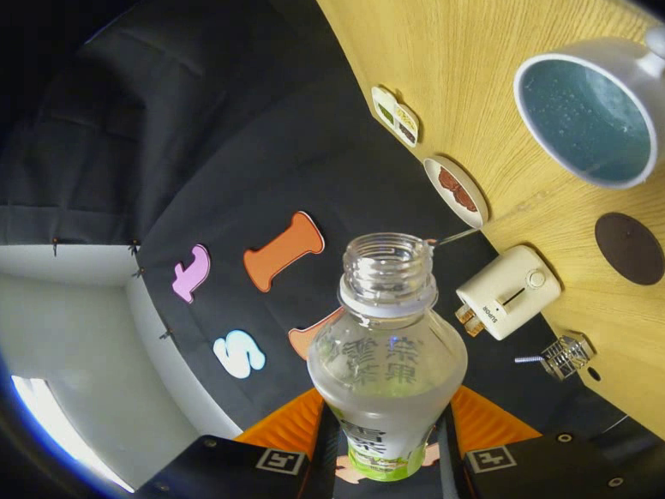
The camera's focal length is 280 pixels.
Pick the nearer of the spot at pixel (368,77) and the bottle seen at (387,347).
bottle seen at (387,347)

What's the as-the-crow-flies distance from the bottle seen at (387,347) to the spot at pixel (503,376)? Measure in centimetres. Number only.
74.8

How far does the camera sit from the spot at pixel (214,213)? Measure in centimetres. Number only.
106.8

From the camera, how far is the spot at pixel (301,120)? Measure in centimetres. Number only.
94.1

